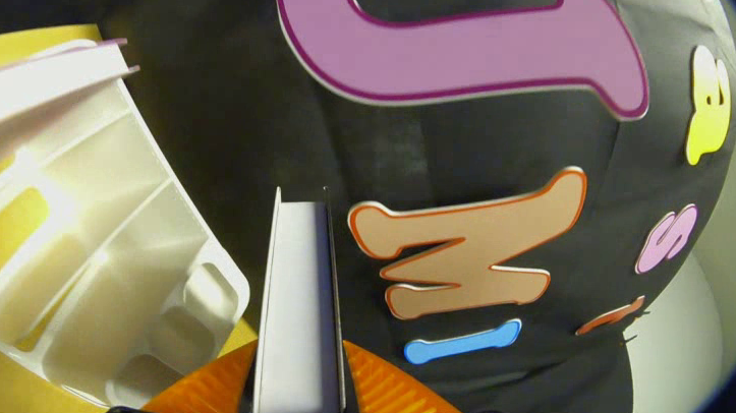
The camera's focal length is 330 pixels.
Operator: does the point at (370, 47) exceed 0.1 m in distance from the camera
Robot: Yes.
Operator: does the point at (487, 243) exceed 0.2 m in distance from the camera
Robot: Yes.
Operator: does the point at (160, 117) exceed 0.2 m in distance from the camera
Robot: Yes.
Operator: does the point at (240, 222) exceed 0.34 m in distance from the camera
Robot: Yes.
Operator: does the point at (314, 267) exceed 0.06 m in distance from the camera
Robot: Yes.
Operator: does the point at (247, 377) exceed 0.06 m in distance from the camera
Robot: Yes.
